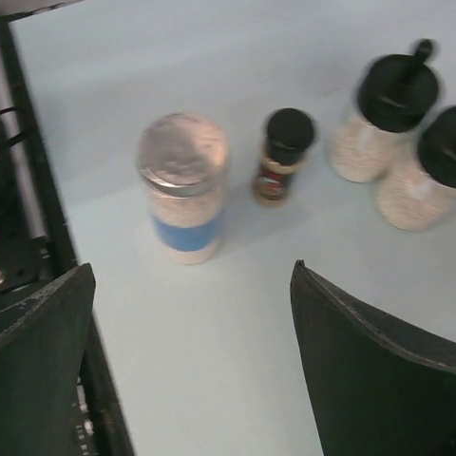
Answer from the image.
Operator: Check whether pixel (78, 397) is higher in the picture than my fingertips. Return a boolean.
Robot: False
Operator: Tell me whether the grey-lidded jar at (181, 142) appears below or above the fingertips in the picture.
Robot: Above
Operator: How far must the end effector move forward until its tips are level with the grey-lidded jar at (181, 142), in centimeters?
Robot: 12.2 cm
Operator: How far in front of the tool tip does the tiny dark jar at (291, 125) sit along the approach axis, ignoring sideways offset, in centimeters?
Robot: 17.6 cm
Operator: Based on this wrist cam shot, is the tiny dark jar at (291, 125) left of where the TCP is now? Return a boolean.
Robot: False
